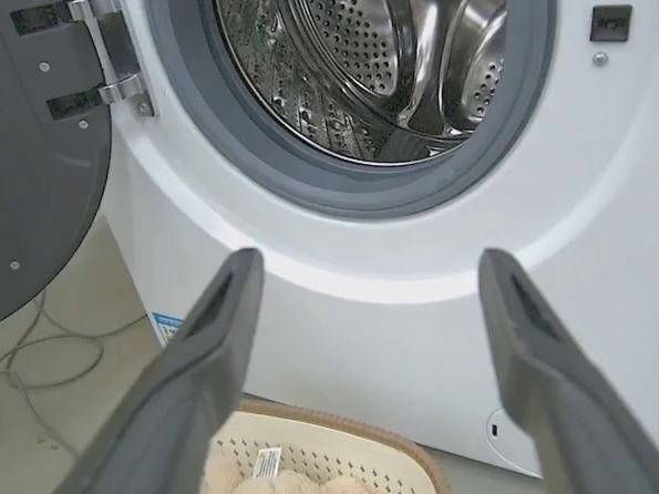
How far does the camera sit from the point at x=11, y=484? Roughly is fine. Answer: 70 cm
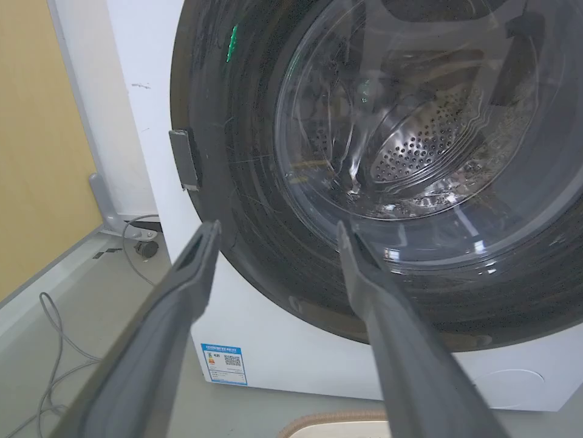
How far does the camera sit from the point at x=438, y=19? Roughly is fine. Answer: 26 cm
